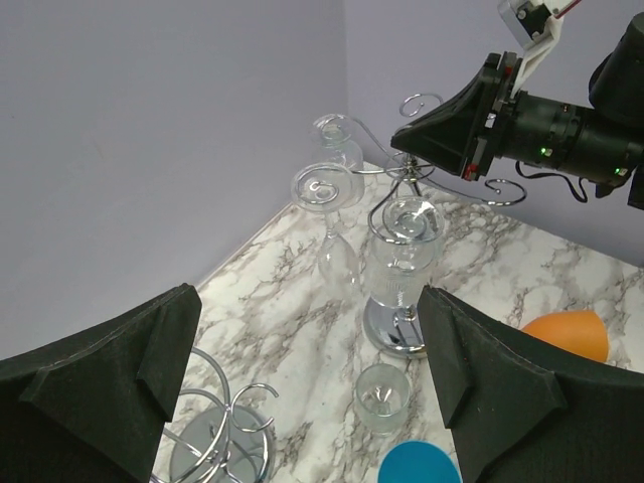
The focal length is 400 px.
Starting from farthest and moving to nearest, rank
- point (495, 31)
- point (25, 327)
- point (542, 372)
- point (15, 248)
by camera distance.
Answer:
point (495, 31) → point (25, 327) → point (15, 248) → point (542, 372)

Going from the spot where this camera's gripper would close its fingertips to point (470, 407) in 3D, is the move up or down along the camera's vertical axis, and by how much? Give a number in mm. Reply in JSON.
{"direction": "down", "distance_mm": 22}

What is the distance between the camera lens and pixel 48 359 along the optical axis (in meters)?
0.078

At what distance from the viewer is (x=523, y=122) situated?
33.2cm

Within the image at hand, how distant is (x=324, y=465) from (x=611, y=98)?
531mm

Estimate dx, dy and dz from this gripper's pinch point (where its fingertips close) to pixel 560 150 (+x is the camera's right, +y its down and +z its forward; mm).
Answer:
(207, -100, 182)

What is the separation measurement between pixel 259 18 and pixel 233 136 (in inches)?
7.54

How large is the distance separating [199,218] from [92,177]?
21.0 cm

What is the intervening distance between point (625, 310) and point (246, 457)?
2.131 ft

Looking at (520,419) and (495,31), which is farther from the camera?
(495,31)

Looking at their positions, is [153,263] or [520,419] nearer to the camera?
[520,419]

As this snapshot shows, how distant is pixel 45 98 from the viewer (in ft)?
1.455

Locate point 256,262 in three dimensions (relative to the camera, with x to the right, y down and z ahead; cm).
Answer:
(-13.9, 3.1, 79.2)

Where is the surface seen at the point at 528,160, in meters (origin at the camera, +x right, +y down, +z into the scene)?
(0.183, -0.077, 0.352)

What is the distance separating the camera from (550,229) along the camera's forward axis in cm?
80.7

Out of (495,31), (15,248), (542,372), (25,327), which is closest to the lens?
(542,372)

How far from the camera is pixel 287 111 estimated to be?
2.533 ft

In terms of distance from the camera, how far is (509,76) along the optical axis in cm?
32.1

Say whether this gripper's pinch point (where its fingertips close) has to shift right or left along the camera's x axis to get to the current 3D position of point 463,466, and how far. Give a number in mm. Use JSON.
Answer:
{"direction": "right", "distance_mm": 44}

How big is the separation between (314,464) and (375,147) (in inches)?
27.73

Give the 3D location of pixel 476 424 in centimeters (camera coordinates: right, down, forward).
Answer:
(3.7, 4.3, 9.5)

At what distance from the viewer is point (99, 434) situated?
0.275 ft

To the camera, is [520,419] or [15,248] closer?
[520,419]

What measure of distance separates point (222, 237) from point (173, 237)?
116 millimetres

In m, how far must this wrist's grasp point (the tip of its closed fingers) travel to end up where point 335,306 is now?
0.568

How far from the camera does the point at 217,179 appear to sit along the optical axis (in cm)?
70.5

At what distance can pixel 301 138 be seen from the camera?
2.770 feet
